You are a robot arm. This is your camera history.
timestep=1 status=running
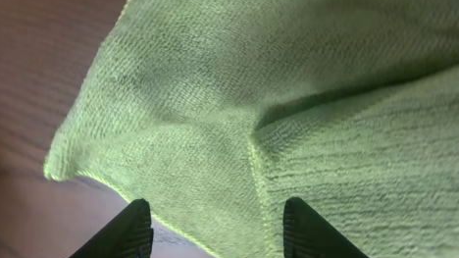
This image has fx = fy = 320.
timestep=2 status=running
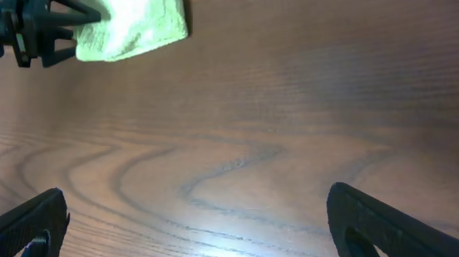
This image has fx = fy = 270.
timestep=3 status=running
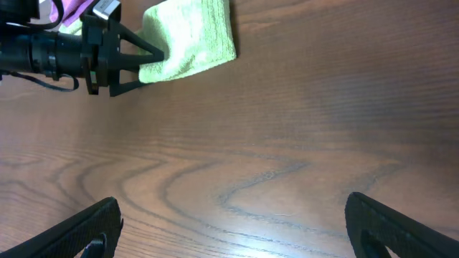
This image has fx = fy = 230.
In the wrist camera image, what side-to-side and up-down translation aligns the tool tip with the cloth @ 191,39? left: 52 mm and up: 49 mm
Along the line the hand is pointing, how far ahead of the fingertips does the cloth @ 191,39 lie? 272 mm
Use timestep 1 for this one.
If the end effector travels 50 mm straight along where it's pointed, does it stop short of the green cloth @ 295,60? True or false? true
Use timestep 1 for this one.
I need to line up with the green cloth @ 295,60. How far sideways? right: 38 mm
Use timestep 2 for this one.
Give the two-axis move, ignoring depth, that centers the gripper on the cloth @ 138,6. left: 65 mm and up: 49 mm
